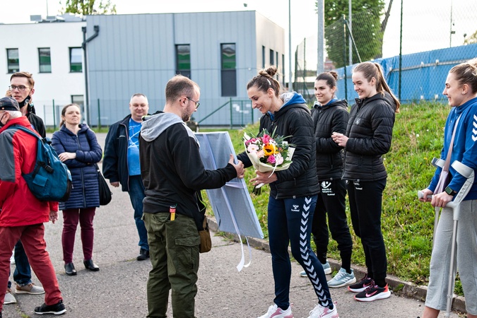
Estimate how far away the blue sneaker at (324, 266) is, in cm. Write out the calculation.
Edges: (300, 276), (330, 266)
Actual span parallel to the image plane ≈ 36.2 cm
Span in the image = √((330 − 300)² + (276 − 266)²) = 32 px
Focal length ≈ 580 px
Depth = focal length × actual span ÷ span in the image = 580 × 36.2 ÷ 32 = 656.1 cm
